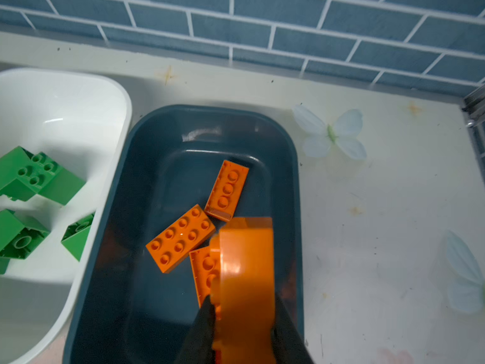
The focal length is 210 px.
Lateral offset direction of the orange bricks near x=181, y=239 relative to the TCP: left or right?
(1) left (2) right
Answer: 1
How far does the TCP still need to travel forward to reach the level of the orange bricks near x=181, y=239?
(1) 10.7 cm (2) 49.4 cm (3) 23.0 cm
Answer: 1
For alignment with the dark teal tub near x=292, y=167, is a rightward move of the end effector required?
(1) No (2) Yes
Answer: 2
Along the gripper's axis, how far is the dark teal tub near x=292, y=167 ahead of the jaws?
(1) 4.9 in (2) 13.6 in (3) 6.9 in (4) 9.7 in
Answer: 1
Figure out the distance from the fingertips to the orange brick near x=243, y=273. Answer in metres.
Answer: 0.030 m
